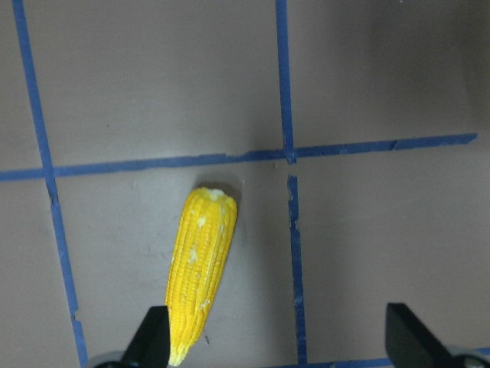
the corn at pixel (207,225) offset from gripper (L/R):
49 mm left
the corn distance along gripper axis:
155 mm
